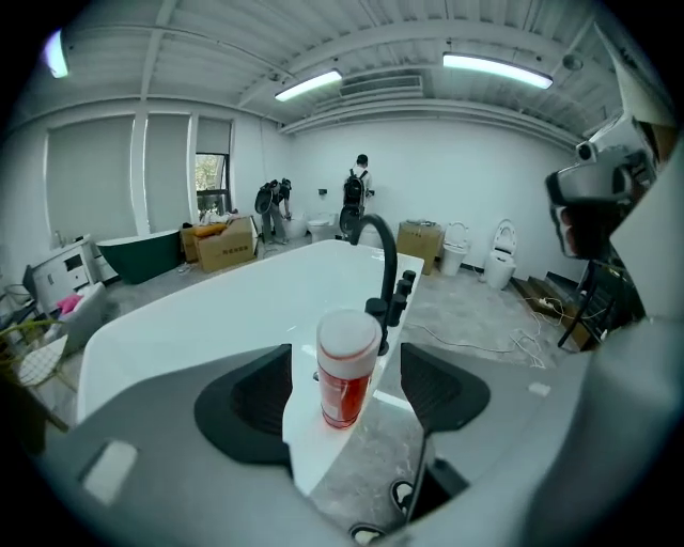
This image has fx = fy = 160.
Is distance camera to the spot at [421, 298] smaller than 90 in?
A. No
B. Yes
B
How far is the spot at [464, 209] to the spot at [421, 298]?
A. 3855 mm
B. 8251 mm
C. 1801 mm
C
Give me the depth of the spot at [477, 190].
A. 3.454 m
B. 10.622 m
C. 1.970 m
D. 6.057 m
C
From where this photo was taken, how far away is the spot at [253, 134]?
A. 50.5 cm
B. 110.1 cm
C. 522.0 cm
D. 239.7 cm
D
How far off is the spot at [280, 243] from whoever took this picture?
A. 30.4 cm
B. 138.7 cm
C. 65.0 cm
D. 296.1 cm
D
